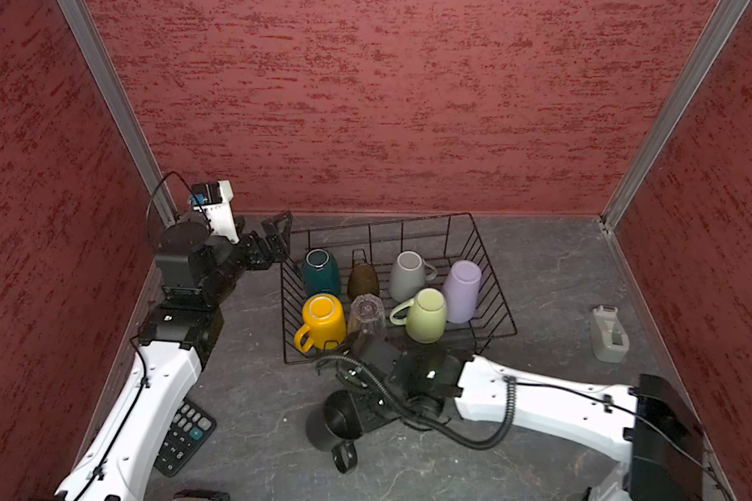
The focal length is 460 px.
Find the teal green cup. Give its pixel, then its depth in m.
(319, 271), 0.951 m
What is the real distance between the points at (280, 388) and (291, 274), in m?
0.244
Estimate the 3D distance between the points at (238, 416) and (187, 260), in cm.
46.3
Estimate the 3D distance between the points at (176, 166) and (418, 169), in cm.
60.5
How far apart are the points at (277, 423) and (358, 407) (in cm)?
27.2
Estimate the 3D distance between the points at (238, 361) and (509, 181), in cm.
79.1
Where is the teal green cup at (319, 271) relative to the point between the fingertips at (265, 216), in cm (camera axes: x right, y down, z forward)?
6.8, 9.5, 19.2
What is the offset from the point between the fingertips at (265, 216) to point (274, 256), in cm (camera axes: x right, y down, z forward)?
2.8, 6.6, -6.5
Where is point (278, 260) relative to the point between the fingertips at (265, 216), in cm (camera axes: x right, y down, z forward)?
3.3, 7.1, -6.2
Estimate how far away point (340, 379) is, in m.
0.606
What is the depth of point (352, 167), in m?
1.152
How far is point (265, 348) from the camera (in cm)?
99.3
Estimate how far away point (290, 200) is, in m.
1.246
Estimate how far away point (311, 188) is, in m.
1.209
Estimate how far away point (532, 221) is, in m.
1.244
